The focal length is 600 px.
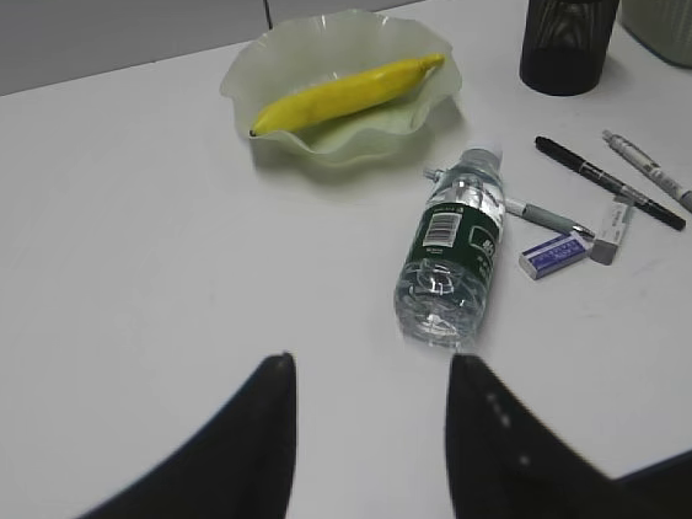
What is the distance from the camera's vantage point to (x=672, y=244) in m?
0.448

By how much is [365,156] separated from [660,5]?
321mm

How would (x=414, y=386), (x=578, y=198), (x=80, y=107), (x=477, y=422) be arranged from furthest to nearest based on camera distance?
(x=80, y=107) → (x=578, y=198) → (x=414, y=386) → (x=477, y=422)

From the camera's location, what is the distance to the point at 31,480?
37.3 cm

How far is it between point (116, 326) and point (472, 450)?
391 mm

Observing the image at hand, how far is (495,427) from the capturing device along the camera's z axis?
90 millimetres

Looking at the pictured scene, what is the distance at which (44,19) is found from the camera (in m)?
0.611

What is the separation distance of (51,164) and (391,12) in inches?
16.15

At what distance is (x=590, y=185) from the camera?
49.4 centimetres

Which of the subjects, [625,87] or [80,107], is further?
[80,107]

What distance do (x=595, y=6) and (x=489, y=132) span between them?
0.438 ft

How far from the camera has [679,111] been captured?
1.787 ft

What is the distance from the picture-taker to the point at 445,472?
0.355 m

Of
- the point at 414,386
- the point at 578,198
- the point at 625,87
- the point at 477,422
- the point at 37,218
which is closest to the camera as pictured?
the point at 477,422

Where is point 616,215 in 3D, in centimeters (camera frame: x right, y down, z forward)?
(20.6, -3.3, 45.8)

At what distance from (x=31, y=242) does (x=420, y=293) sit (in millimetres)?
331

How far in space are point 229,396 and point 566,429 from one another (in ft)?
0.688

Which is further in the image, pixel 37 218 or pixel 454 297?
pixel 37 218

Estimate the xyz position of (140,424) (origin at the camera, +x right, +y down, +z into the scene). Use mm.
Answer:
(-129, 104, 390)

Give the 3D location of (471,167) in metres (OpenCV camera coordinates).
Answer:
(0.094, -0.068, 0.447)

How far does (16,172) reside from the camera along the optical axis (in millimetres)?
566

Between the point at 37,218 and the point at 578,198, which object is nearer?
the point at 578,198

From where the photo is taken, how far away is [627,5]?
24.47 inches
